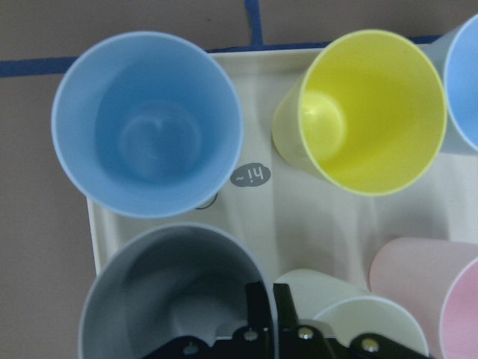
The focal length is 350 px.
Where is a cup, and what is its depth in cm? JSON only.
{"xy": [146, 114], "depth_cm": 21.5}
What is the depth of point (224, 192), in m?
0.232
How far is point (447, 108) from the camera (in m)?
0.164
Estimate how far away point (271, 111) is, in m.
0.234
